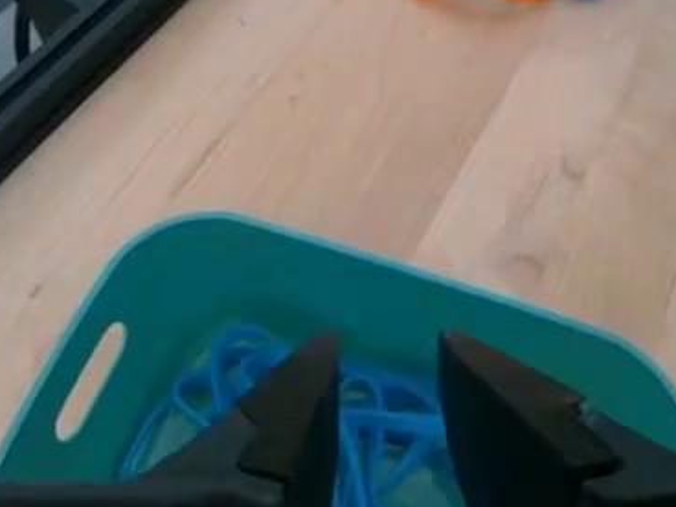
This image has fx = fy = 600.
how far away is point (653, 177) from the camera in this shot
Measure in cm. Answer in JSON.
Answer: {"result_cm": 25.3}
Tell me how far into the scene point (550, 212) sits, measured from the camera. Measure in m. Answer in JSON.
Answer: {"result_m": 0.242}
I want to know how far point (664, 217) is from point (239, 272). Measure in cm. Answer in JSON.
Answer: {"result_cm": 17.6}
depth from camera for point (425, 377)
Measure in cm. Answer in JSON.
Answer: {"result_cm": 18.6}
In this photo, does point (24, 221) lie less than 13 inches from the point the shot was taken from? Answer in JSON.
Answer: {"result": true}
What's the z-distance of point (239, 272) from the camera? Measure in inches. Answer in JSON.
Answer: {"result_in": 7.0}
